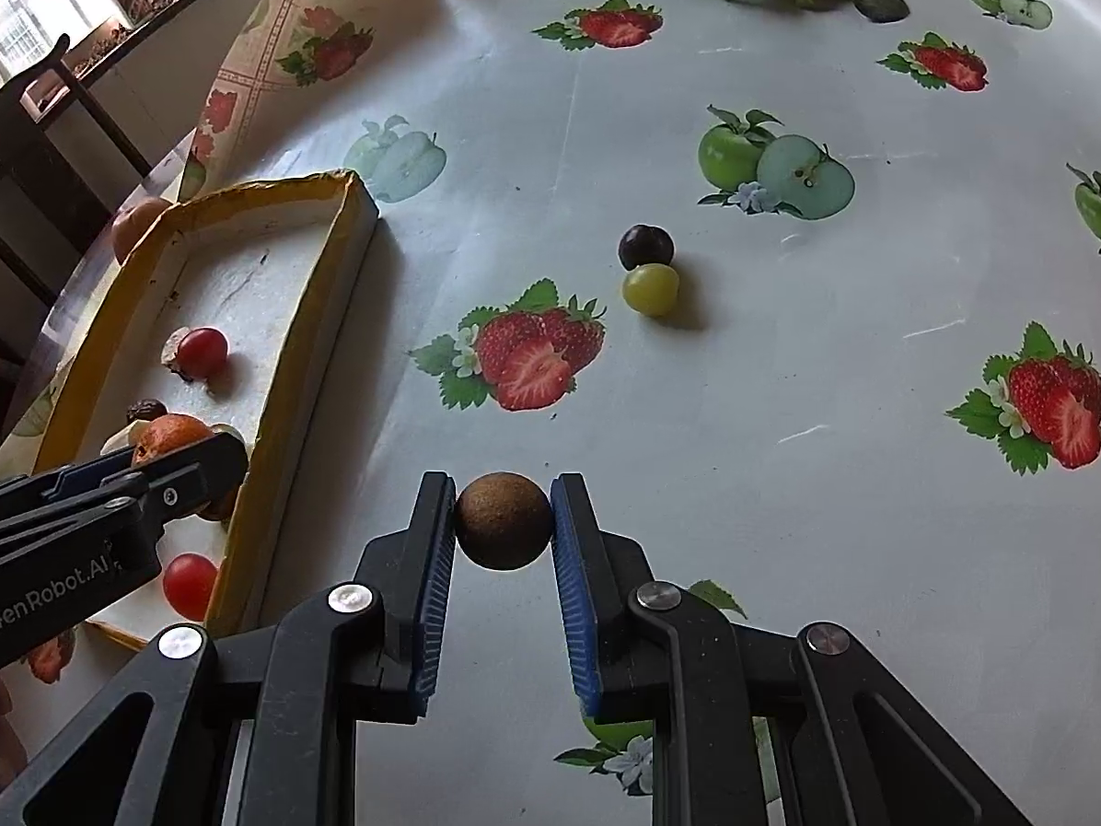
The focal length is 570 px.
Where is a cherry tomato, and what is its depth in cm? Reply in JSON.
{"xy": [189, 576], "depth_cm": 21.3}
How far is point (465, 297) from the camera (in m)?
0.297
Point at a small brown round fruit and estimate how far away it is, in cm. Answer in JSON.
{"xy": [501, 517], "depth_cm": 10.6}
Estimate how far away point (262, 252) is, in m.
0.375
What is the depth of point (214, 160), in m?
0.455
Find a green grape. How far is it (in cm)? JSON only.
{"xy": [649, 289], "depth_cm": 24.6}
